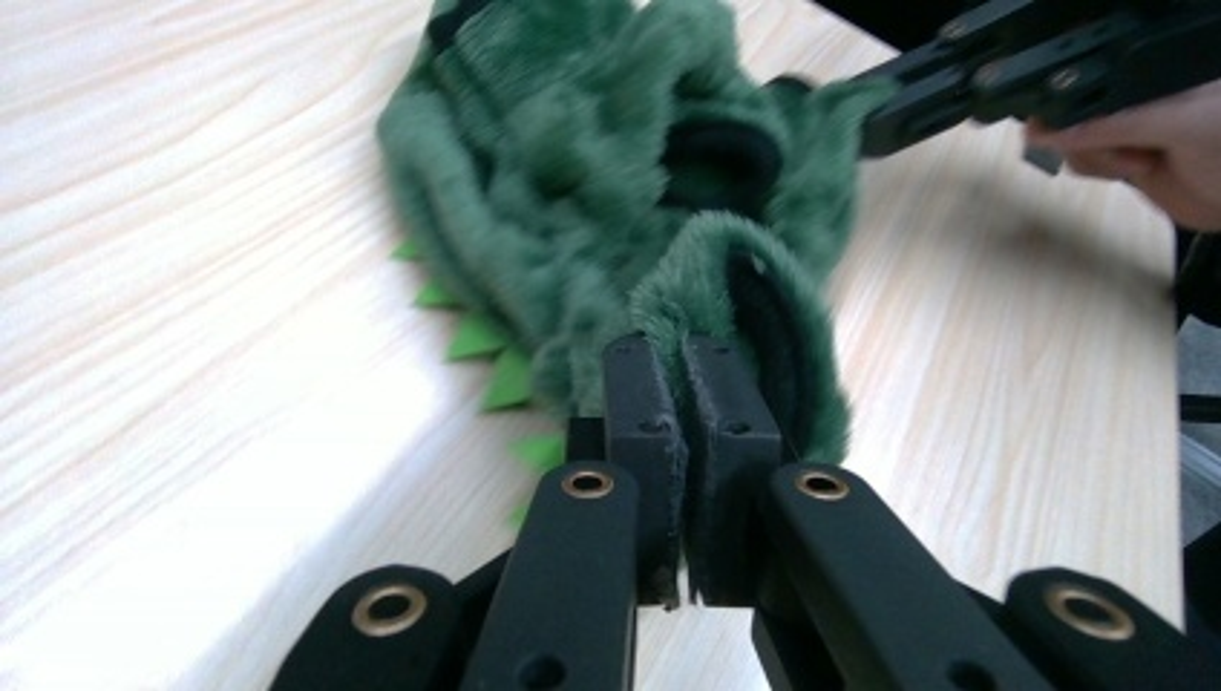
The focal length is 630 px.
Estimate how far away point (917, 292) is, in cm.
26.4
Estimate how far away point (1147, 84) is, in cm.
19.2
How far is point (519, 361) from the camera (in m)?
0.192
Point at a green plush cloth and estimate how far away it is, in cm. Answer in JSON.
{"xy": [594, 234], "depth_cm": 18.9}
